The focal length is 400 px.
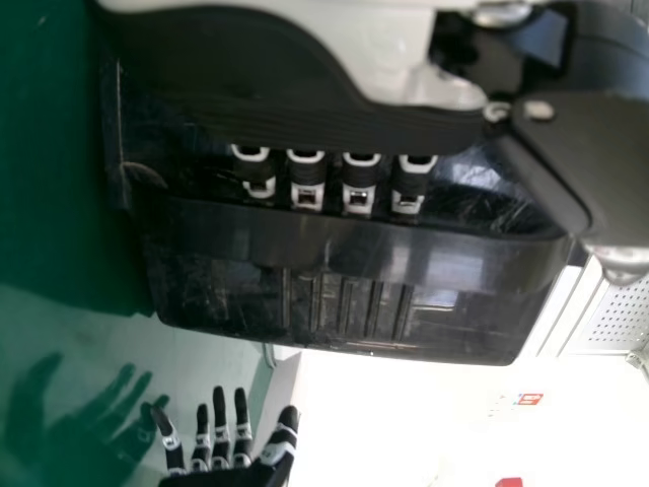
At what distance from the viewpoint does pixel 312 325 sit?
0.768ft

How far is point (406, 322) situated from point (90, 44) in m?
0.22

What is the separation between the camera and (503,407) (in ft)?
2.65

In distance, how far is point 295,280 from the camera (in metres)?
0.22

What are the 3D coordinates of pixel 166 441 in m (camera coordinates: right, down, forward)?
(-0.127, 0.159, 0.261)

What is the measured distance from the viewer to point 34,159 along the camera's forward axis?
0.14m

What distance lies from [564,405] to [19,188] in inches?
40.62

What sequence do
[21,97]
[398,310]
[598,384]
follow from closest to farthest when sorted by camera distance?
[21,97] → [398,310] → [598,384]

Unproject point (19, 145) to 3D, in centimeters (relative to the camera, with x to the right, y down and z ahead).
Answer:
(-12.5, -3.5, 12.5)

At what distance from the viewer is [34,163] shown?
13.6 centimetres

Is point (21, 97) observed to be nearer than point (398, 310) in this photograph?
Yes

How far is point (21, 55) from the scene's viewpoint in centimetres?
11.4

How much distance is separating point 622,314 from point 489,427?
1.439 ft

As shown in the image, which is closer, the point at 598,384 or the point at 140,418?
the point at 140,418

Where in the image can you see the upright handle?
(335, 240)

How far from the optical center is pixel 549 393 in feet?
2.52

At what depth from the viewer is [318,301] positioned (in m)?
0.22

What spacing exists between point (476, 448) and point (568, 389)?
297mm
